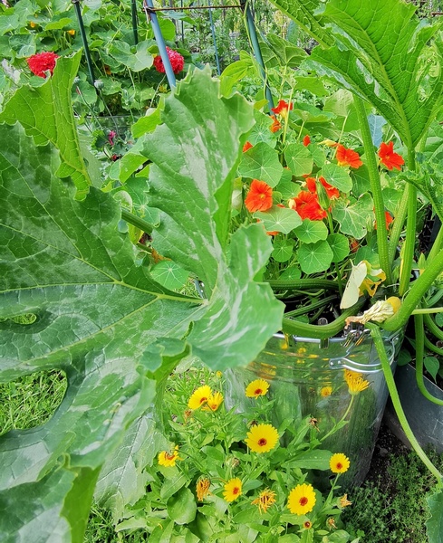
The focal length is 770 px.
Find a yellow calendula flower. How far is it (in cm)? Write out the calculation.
Position in the image: (262, 438)
Endpoints: (246, 443), (277, 432)
Span in pixels = √((277 - 246)² + (443 - 432)²) = 33 px
Actual span ≈ 6.7 cm
Distance = focal length × actual span / span in pixels = 770 × 6.7 / 33 = 156.3 cm
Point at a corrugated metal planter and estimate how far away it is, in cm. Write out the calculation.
Position in the image: (322, 391)
Endpoints: (255, 360), (380, 420)
Span in pixels = √((380 - 255)² + (420 - 360)²) = 139 px
Actual span ≈ 29.0 cm
Distance = focal length × actual span / span in pixels = 770 × 29.0 / 139 = 160.6 cm
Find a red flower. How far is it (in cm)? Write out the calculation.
Position in the image: (308, 206)
Endpoints: (296, 195), (323, 218)
Span in pixels = √((323 - 296)² + (218 - 195)²) = 35 px
Actual span ≈ 6.8 cm
Distance = focal length × actual span / span in pixels = 770 × 6.8 / 35 = 149.6 cm
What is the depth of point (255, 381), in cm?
160.0
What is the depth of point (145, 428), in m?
1.392
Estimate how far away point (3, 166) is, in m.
1.166
